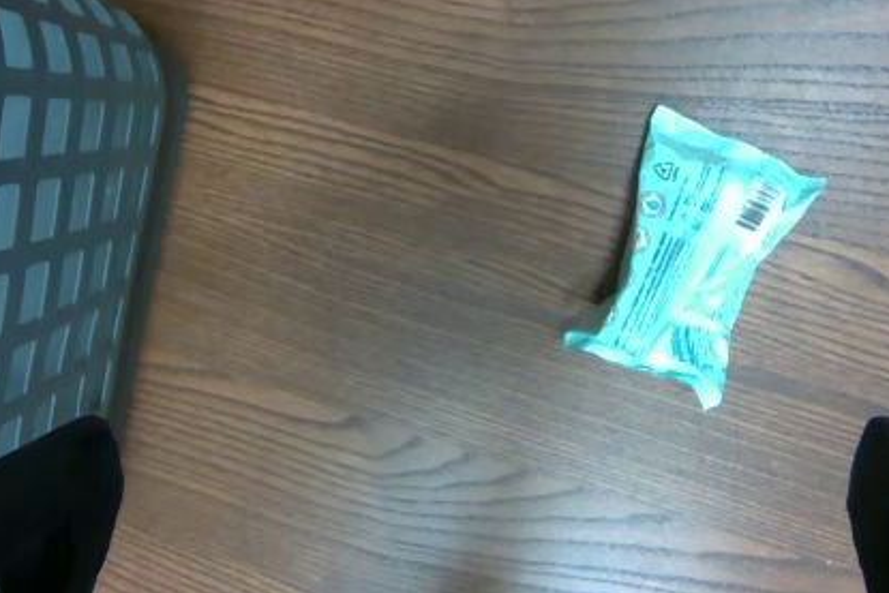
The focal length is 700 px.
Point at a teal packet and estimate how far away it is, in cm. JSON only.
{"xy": [722, 198], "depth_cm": 32.6}
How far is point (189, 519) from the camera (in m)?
0.43
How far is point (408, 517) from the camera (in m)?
0.40
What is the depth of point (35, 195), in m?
0.27
